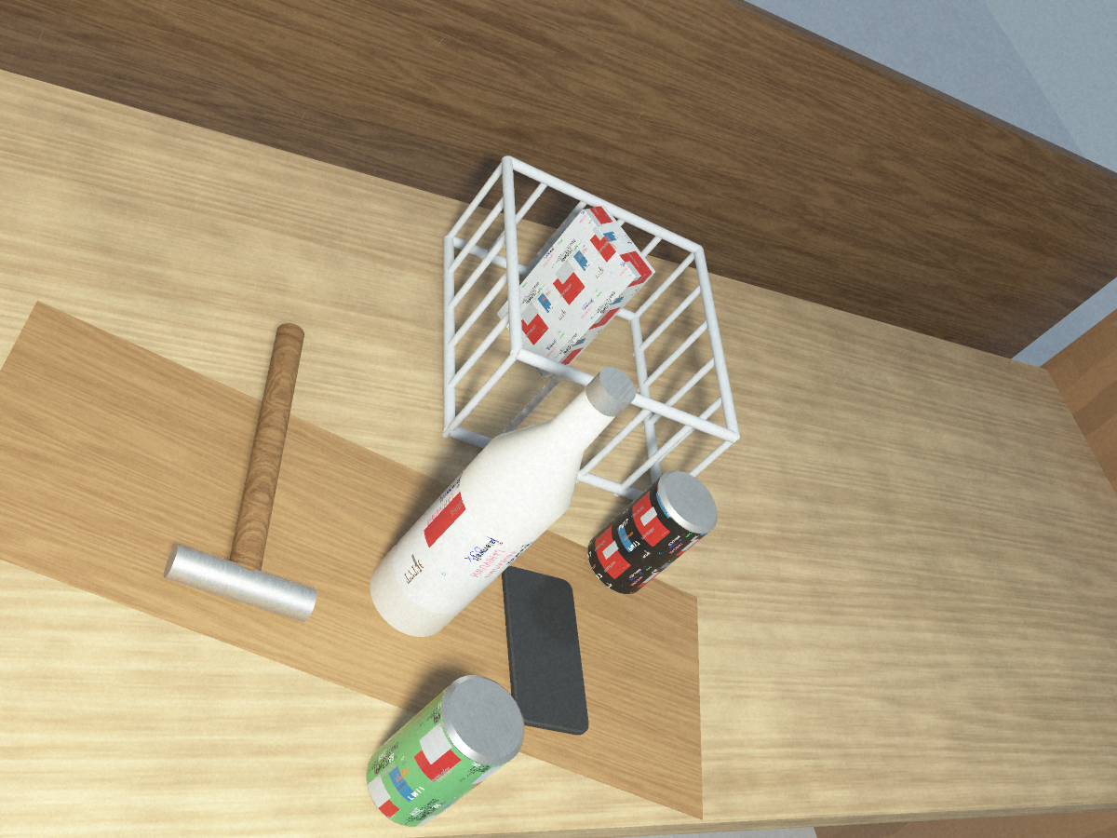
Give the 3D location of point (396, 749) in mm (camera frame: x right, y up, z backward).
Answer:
(-115, -233, -889)

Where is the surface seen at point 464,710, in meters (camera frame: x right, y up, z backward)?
(-0.064, -0.198, -0.852)

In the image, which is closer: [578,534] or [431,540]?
[431,540]

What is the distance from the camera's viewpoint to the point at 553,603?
1116mm

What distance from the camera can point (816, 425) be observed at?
1549 mm

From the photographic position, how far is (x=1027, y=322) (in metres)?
2.037

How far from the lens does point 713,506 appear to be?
113.6cm

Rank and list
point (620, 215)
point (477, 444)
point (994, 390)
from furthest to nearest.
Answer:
point (994, 390) > point (620, 215) > point (477, 444)

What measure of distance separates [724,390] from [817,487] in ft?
0.965

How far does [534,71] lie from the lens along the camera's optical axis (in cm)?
136.5

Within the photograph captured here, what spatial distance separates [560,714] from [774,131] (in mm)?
812

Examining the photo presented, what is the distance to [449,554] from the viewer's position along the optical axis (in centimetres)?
94.7

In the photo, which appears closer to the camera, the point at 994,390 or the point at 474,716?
the point at 474,716

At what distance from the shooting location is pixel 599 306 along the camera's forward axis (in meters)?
1.237

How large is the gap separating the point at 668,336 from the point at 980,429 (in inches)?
22.52

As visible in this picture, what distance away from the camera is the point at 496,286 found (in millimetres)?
1176

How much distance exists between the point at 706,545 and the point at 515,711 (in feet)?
1.525

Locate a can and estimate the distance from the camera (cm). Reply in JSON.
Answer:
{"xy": [445, 750], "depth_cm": 84.4}
